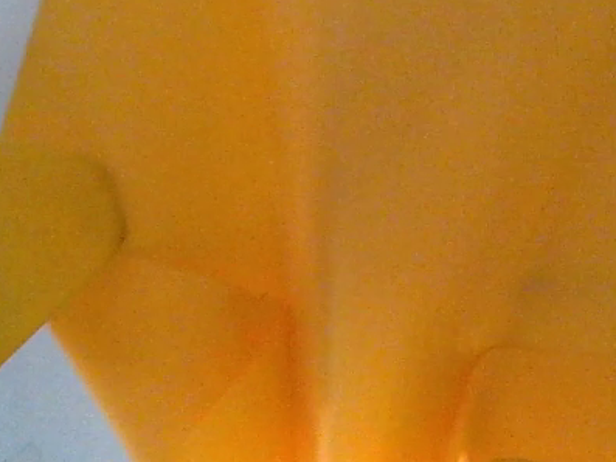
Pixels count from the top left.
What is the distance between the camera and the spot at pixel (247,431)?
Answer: About 0.102 m.
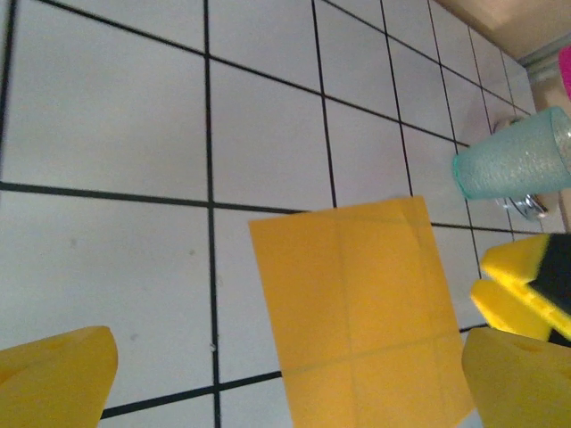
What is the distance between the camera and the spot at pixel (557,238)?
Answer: About 0.199 m.
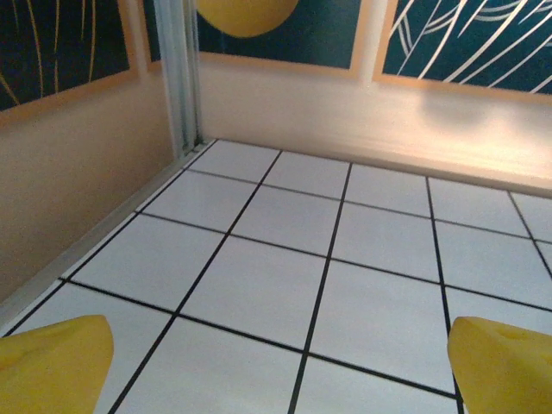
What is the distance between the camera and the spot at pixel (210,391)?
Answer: About 0.210 m.
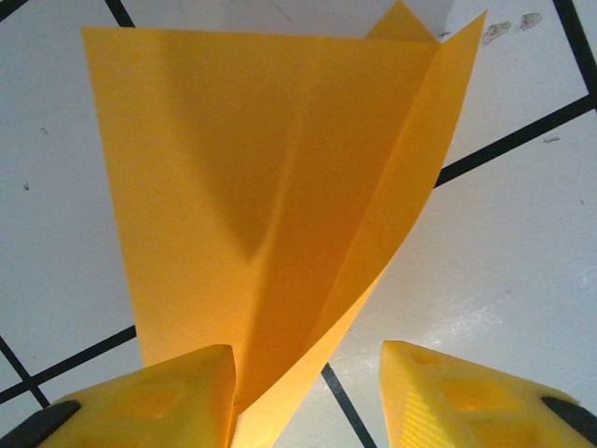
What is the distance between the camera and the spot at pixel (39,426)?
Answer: About 0.059 m.
